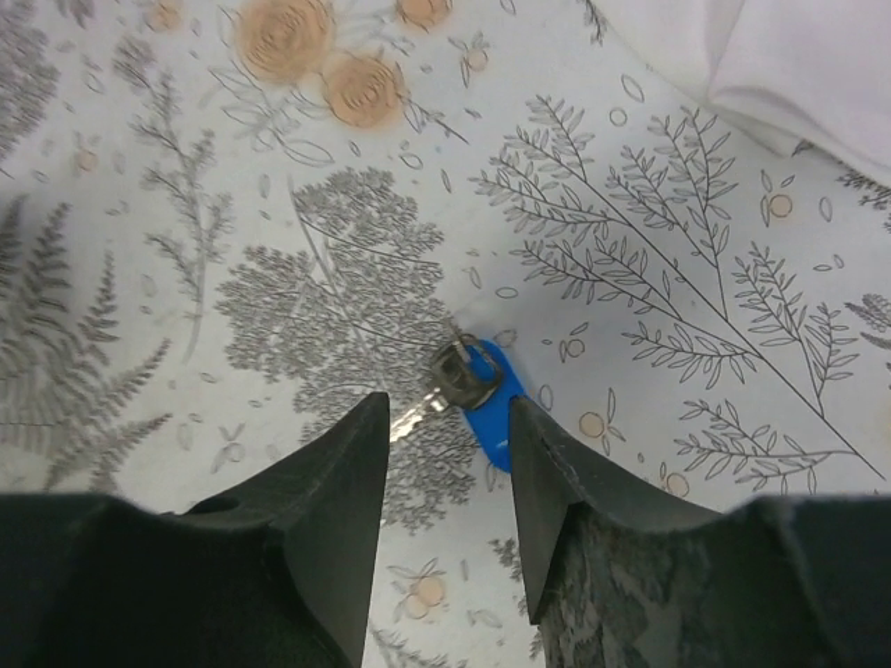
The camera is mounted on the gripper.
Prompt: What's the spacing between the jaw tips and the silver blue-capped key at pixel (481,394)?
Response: About 3.6 centimeters

